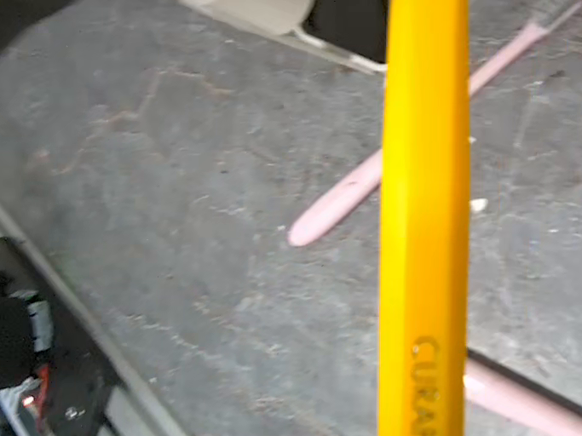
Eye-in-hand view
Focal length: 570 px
1. Measure the straight-line distance from the yellow toothbrush at [429, 95] to the surface at [451, 135]. Reply in plain English.
A straight line from the yellow toothbrush at [429, 95] to the surface at [451, 135] would be 5 millimetres long.
2. how far the surface at [28, 427] from the surface at [256, 421]
Reply in plain English.
Measured in 3D, the distance from the surface at [28, 427] to the surface at [256, 421] is 247 millimetres.
3. I want to know how far the yellow toothbrush at [429, 95] is from the camera. Reply in plain English.
The estimated depth of the yellow toothbrush at [429, 95] from the camera is 68 millimetres.
4. Depth of the surface at [451, 135] from the viewer? Reply in plain English.
The z-distance from the camera to the surface at [451, 135] is 67 millimetres.
5. How far back from the lens is the surface at [121, 90]? Reply in plain English.
As far as I can tell, the surface at [121, 90] is 448 millimetres from the camera.
6. Between the surface at [28, 427] and the surface at [255, 234], which is at greater depth? Reply in plain English.
Given the surface at [28, 427] and the surface at [255, 234], the farther one from the lens is the surface at [28, 427].
7. Tell me if the surface at [256, 421] is farther away than the surface at [15, 339]. (Y/N)
N
